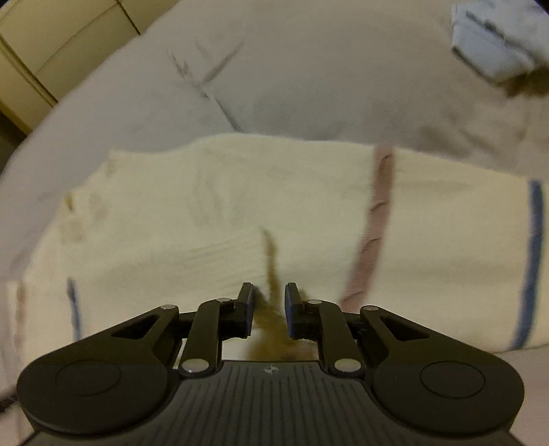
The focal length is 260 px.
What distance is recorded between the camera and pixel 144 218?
224 mm

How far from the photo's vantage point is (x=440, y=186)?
0.15 meters

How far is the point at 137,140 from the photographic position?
30.1cm

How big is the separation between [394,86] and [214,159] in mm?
171

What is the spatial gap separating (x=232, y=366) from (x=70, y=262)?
1.042ft

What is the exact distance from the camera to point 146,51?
1.637 ft

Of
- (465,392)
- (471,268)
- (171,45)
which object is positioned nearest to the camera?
(465,392)

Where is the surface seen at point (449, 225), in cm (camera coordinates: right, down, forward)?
(11.7, -0.6, 14.4)

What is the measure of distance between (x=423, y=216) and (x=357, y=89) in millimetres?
122

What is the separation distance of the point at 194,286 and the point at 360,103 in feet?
0.63

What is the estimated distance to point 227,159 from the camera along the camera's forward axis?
0.21 meters

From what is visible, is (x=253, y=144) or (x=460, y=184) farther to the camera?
(x=253, y=144)

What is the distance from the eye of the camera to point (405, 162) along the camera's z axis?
0.17 metres

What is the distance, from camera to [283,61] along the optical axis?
0.767ft

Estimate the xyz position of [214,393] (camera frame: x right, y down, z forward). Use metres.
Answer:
(-0.013, 0.035, 0.047)

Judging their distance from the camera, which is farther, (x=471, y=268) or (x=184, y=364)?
(x=471, y=268)

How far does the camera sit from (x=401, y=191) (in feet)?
0.53

